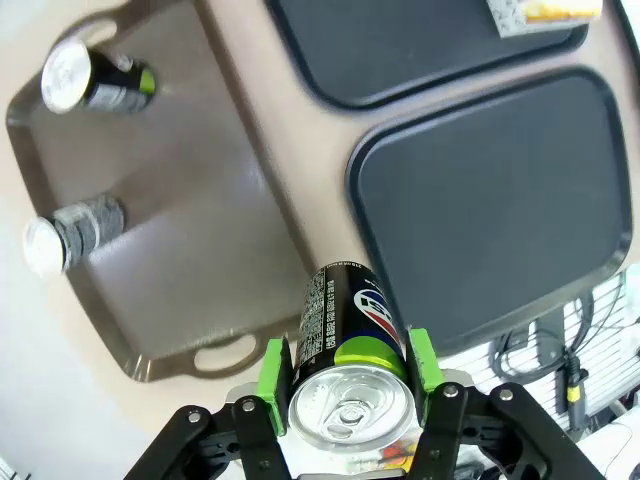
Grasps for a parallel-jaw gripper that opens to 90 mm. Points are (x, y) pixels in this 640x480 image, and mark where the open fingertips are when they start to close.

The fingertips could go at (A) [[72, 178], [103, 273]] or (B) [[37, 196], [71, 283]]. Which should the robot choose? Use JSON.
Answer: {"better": "B", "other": "slips"}

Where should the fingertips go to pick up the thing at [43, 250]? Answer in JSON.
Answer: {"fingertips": [[46, 201], [78, 274]]}

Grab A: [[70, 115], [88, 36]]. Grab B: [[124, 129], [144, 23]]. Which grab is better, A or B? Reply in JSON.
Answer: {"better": "A", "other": "misses"}

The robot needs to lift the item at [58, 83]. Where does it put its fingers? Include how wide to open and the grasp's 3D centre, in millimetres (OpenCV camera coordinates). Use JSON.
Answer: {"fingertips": [[78, 122], [98, 32]], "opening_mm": 77, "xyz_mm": [-188, -135, 227]}

